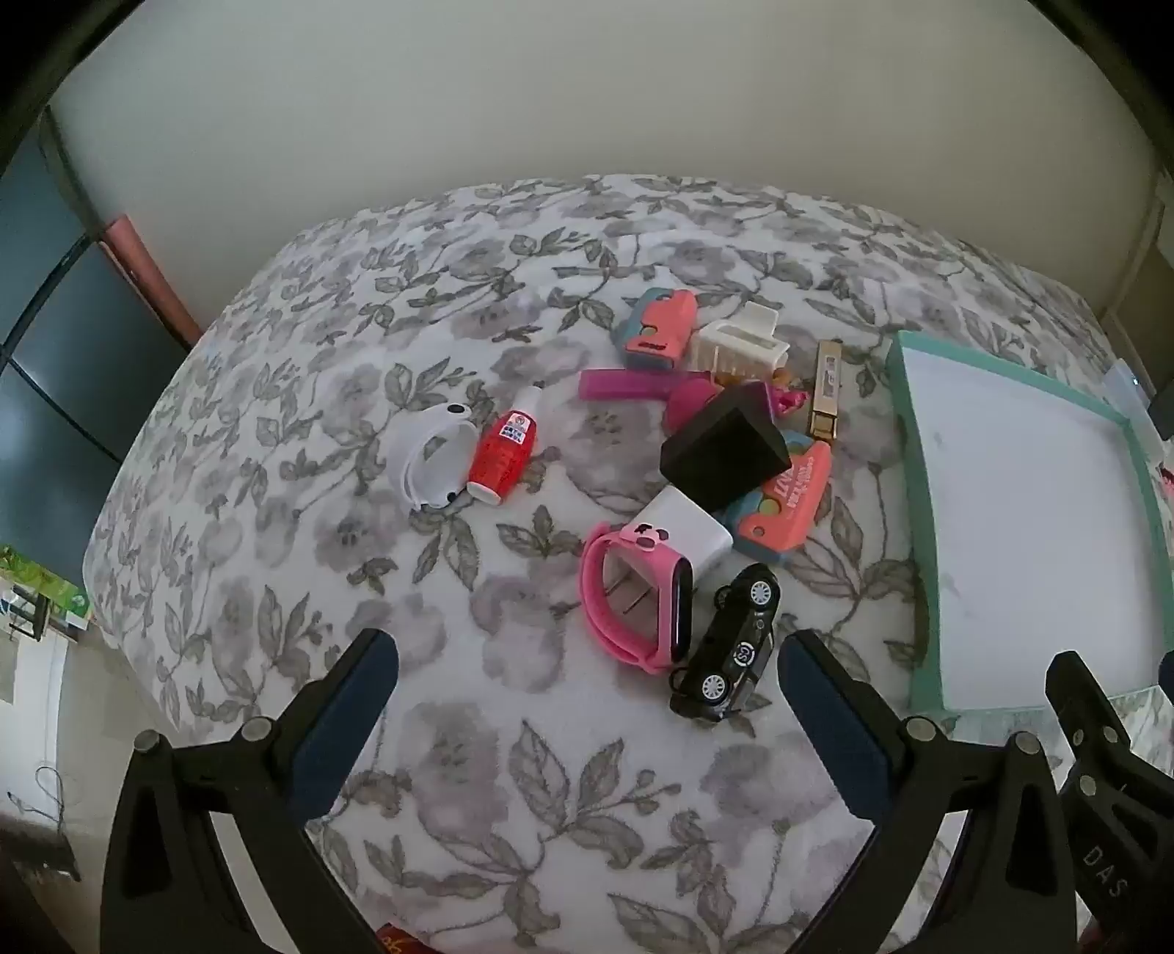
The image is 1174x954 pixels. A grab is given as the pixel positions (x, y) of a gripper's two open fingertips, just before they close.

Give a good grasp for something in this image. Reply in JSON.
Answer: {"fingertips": [[481, 522], [529, 406]]}

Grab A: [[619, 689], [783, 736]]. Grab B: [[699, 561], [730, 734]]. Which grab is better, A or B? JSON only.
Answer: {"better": "A", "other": "blocked"}

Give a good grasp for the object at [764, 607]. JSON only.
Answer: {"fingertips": [[688, 735], [750, 558]]}

